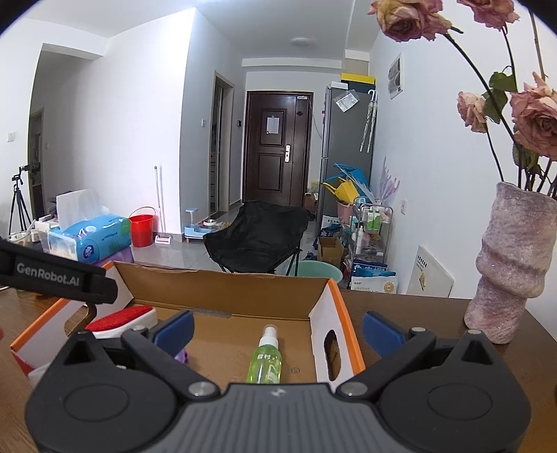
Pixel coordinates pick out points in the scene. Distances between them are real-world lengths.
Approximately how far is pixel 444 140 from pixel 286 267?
3.868 ft

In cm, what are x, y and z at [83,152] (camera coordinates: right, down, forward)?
(-255.5, -129.1, 246.1)

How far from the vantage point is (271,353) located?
25.5cm

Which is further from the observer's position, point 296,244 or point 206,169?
point 206,169

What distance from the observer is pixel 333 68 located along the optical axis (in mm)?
3441

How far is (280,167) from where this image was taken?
14.333 ft

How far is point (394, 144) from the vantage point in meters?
1.788

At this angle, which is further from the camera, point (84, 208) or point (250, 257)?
point (250, 257)

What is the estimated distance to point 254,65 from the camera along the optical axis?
356.1 centimetres

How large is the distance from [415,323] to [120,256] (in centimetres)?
50.6

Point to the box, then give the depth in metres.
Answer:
(222,289), 0.340 metres

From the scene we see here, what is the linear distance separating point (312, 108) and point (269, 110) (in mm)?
753

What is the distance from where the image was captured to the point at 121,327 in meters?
0.215

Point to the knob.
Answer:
[181, 356]

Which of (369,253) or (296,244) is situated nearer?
(296,244)

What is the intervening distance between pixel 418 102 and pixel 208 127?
2553 mm

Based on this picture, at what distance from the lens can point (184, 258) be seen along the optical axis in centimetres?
233.8

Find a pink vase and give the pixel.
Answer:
(511, 264)

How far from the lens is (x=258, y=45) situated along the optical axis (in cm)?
298.1

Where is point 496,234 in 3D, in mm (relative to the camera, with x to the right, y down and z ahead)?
(313, -25, 278)
